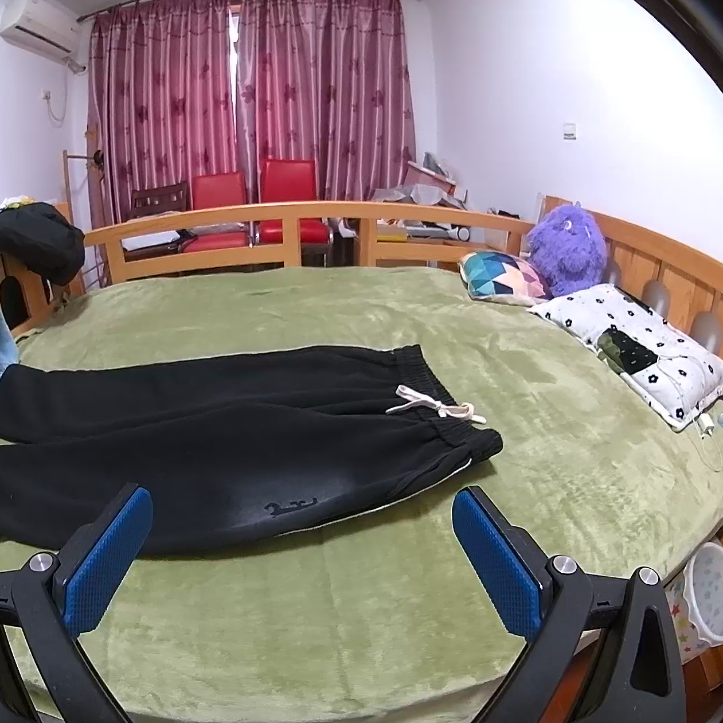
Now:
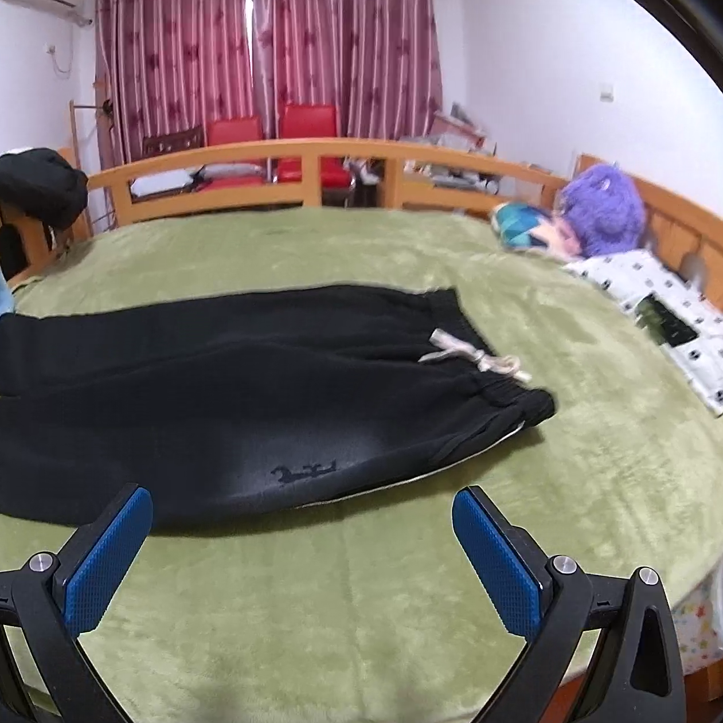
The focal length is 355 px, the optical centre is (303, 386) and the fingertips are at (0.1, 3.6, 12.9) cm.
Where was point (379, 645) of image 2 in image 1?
[357, 638]
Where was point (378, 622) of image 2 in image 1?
[354, 620]
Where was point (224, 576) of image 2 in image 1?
[228, 590]
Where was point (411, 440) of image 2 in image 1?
[376, 478]
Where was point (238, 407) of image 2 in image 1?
[235, 456]
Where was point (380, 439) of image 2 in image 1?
[351, 478]
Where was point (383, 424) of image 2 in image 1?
[354, 466]
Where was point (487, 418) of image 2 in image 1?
[438, 458]
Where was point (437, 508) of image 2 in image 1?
[398, 532]
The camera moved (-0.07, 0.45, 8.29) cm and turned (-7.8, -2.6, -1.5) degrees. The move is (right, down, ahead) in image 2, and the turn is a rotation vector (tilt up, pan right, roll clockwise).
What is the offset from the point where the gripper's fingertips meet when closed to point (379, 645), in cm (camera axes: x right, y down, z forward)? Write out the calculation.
Match in image 1: (357, 638)
Lens distortion: noticeable, but triangulation still works here
With the camera's turn undone = (357, 638) rotated by (7.8, 2.6, 1.5) degrees = (363, 574)
Parallax in y = 574 - 645 = -71 px
Pixels from centre = 574 - 386 = 188 px
Depth = (focal length * move down - pixels from centre * move ahead) / parallax = (355 * 0.45 - 188 * 8.29) / (-71) = (159.75 - 1558.52) / (-71) = -1398.77 / (-71) = 19.7 cm
Right of the camera ≈ 5.4 cm
Down from the camera ≈ 18.4 cm
From the fingertips = (right, down, depth) - fingertips = (5.4, 18.4, 19.7) - (0.1, 3.6, 12.9) = (5.3, 14.8, 6.8) cm
Would closing now pinch that exact spot? no
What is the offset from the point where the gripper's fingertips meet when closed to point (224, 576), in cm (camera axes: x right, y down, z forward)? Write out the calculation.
Match in image 1: (228, 590)
Lens distortion: too large to triangulate
Depth by eye ≈ 24.9 cm
Right of the camera ≈ -6.3 cm
Down from the camera ≈ 15.2 cm
From the fingertips = (right, down, depth) - fingertips = (-6.3, 15.2, 24.9) - (0.1, 3.6, 12.9) = (-6.4, 11.6, 12.0) cm
Would closing now pinch that exact spot? no
